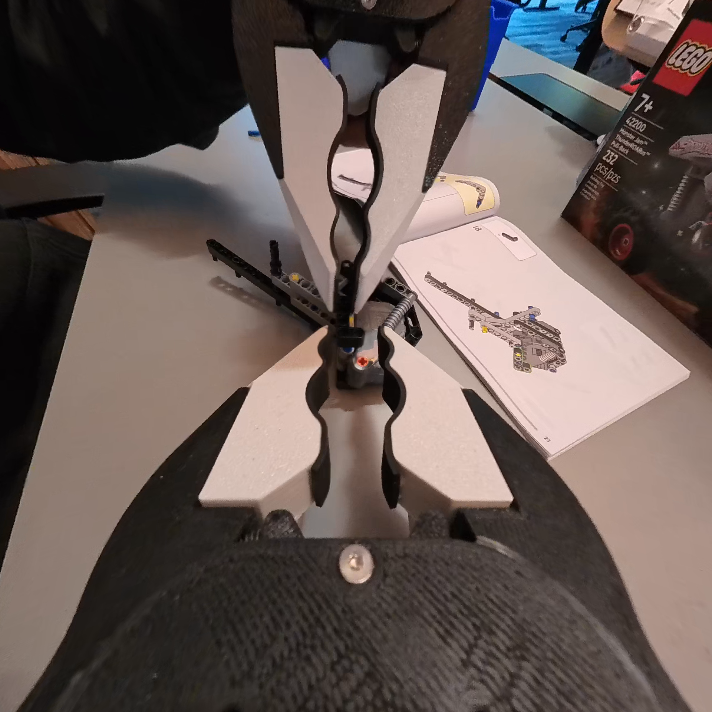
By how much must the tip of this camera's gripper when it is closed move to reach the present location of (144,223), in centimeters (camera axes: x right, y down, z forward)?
(-19.9, -11.0, 12.9)

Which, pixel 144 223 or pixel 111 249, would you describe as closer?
pixel 111 249

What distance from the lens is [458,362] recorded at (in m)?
0.203

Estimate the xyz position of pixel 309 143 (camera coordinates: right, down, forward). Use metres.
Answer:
(-0.019, -0.085, 0.120)

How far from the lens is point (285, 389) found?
0.304 ft

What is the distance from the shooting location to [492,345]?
0.684 feet

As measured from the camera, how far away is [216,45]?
18.0 centimetres

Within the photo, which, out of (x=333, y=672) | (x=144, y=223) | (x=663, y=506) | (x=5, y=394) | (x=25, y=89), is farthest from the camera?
(x=144, y=223)

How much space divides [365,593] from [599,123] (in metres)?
0.619

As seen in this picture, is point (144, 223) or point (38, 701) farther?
point (144, 223)

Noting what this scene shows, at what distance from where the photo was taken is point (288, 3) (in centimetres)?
10.2

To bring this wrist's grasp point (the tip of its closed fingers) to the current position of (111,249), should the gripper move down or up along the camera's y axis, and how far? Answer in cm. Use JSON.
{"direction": "up", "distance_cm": 7.8}

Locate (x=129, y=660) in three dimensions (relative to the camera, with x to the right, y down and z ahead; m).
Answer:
(-0.030, 0.041, 0.040)

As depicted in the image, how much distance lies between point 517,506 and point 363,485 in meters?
0.108

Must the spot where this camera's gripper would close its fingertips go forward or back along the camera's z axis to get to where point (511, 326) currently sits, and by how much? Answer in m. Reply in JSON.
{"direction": "forward", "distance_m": 0.066}

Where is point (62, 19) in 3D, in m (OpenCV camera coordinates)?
(-0.179, -0.205, 0.182)

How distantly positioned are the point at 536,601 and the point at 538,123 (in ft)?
1.875

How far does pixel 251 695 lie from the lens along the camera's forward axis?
38 mm

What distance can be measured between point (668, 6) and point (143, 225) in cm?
51.3

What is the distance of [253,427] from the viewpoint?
0.262 feet

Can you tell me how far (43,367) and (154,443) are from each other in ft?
0.362

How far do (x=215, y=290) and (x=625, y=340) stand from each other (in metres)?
0.306

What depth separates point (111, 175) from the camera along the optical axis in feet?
1.076

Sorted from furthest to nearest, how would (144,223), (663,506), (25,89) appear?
1. (144,223)
2. (25,89)
3. (663,506)

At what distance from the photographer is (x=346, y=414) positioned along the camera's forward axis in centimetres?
18.1

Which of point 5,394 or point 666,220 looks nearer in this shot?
point 5,394

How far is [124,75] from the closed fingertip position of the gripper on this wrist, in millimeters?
233
